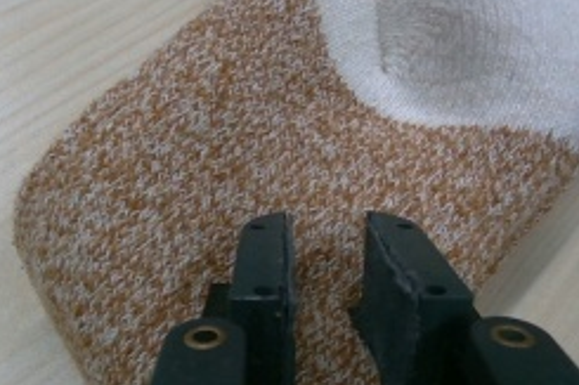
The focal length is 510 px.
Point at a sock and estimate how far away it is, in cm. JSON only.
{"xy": [395, 81], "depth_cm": 13.8}
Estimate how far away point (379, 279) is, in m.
0.090
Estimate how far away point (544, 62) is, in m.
0.119
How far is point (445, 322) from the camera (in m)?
0.073
